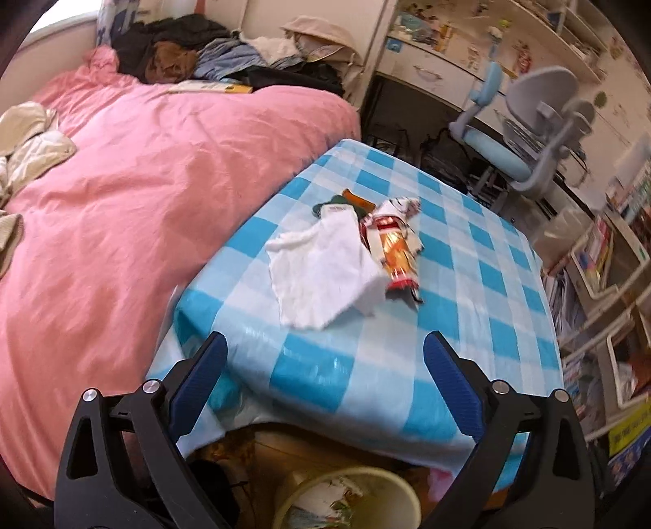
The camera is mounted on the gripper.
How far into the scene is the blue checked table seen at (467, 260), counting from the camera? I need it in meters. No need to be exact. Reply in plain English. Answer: It's about 0.33 m away.
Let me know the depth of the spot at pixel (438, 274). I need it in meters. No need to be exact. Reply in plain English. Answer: 0.29 m or so.
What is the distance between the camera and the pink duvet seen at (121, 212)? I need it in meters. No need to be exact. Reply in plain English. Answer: About 0.18 m from the camera.
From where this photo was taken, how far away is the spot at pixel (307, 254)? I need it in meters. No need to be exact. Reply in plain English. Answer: The depth is 0.24 m.
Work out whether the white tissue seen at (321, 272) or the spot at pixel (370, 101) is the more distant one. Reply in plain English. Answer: The spot at pixel (370, 101).
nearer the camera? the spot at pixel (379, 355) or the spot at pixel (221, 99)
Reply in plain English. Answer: The spot at pixel (379, 355) is nearer.
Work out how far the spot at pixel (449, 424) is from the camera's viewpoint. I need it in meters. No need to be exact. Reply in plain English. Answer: Close to 0.16 m.
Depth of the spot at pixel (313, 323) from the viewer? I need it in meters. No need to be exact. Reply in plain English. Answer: I'd estimate 0.20 m.
